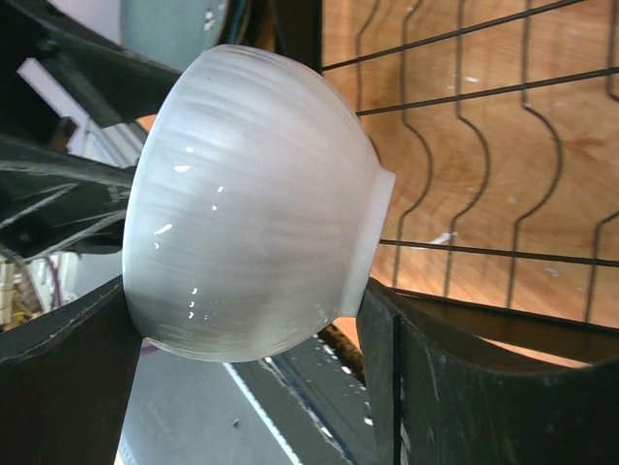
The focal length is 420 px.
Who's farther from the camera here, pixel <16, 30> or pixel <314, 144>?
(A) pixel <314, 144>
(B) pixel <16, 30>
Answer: B
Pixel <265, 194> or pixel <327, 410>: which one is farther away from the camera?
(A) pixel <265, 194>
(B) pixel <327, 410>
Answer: B
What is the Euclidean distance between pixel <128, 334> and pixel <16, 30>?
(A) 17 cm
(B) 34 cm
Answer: A
